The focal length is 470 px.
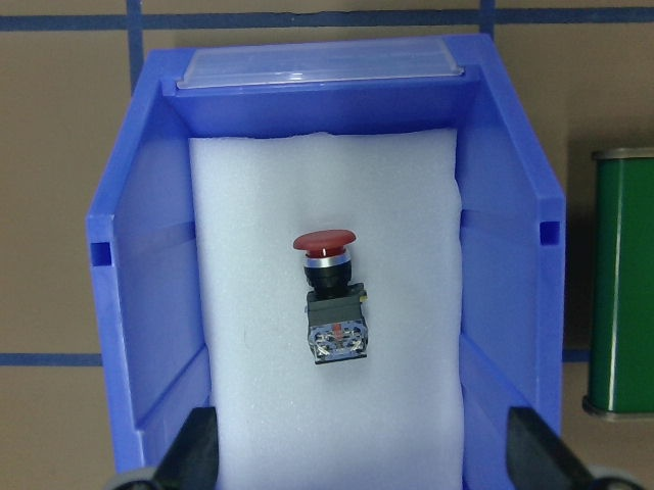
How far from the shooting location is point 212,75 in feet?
0.862

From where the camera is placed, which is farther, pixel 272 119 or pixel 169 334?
pixel 272 119

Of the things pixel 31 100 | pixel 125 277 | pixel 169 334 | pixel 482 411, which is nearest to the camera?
pixel 125 277

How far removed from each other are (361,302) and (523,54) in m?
0.203

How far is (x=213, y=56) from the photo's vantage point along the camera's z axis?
272 mm

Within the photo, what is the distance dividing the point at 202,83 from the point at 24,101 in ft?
0.506

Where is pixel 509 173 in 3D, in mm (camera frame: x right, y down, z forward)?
(84, -35, 223)

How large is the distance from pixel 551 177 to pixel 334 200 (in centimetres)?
13.7

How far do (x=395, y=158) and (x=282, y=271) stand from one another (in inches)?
4.05

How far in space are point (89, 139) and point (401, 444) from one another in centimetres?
30.1

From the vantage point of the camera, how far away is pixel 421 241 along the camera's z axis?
0.308 metres

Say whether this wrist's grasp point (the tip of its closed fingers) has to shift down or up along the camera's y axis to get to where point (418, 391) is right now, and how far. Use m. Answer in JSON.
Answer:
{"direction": "down", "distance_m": 0.041}

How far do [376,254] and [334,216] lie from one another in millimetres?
37

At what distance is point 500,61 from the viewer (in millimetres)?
258

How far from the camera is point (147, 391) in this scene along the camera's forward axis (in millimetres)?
229

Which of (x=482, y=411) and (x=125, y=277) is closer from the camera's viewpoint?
(x=125, y=277)

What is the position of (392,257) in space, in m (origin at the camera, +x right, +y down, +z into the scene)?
(0.041, 0.007, 0.309)

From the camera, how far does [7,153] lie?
12.95 inches

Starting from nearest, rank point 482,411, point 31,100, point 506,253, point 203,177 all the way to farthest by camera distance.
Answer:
point 506,253 → point 482,411 → point 203,177 → point 31,100

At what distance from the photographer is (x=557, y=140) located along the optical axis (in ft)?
1.080

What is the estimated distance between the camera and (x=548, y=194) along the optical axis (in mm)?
196

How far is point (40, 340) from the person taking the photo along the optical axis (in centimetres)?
34.7

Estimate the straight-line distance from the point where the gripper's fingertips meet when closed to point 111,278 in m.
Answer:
0.123

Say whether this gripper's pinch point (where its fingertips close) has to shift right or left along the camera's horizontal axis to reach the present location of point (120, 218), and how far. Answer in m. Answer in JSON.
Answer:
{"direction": "left", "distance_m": 0.105}

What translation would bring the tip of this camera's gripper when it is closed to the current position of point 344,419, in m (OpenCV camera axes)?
(-0.002, 0.060, 0.164)

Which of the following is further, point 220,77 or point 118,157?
point 220,77

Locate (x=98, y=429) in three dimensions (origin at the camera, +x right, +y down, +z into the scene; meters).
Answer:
(-0.174, 0.137, 0.356)
